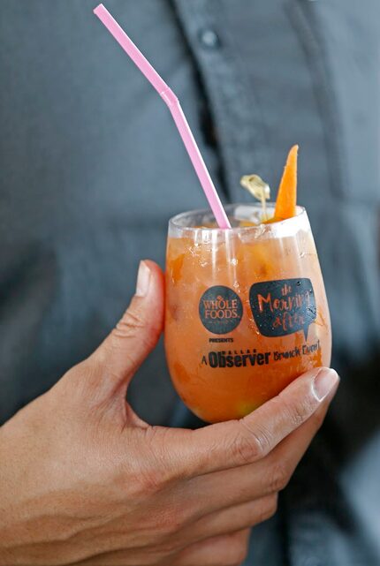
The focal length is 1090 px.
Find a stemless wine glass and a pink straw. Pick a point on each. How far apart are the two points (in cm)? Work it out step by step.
Stemless wine glass: pixel (242, 308), depth ≈ 48.9 cm
Pink straw: pixel (173, 109), depth ≈ 48.5 cm
Offset across the image ≈ 9.4 cm
Depth offset = 48.9 - 48.5 = 0.4 cm
Distance = √(offset across the image² + depth offset²) = √(9.4² + 0.4²) = 9.4 cm
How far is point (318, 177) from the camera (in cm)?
64.0
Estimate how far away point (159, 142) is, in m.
0.60
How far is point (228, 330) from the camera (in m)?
0.49
